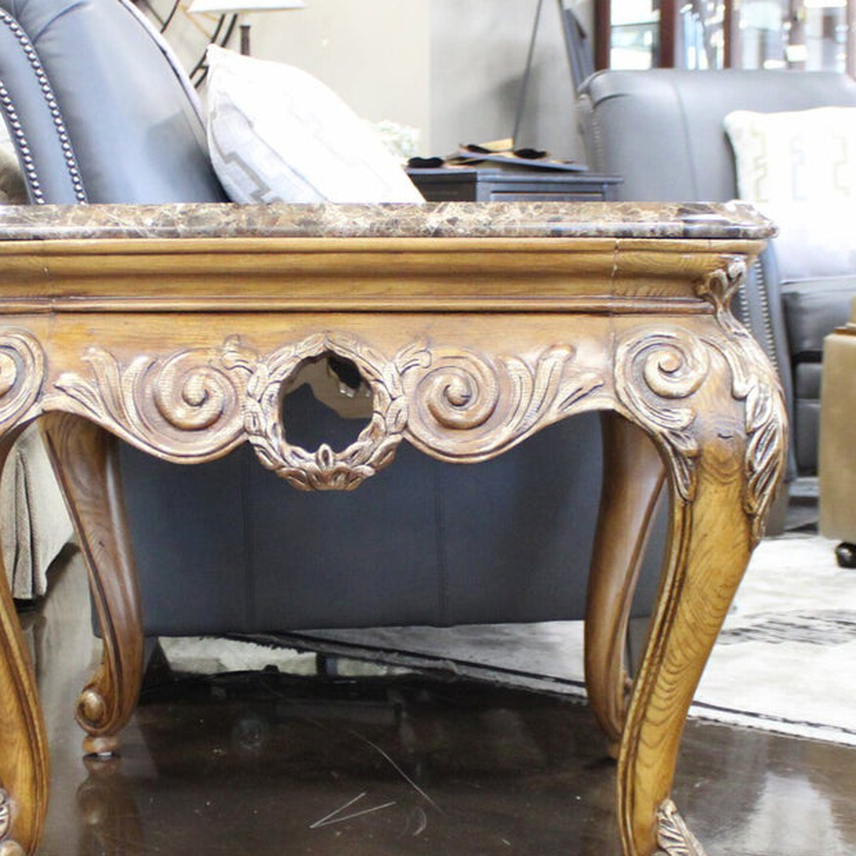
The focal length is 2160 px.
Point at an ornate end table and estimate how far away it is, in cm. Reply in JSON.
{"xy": [431, 376], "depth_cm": 179.9}
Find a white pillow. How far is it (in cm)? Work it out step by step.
Location: (292, 137)
Edge pixels: (209, 93), (421, 200)
Span in the image = √((421 - 209)² + (200 - 93)²) = 237 px
Actual span ≈ 22.8 cm
Depth = focal length · actual span / span in the image = 2160 · 22.8 / 237 = 207.8 cm
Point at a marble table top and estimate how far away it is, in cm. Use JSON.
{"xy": [352, 222], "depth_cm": 175.1}
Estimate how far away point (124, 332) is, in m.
1.82
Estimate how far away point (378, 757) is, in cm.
236.6
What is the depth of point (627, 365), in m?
1.79
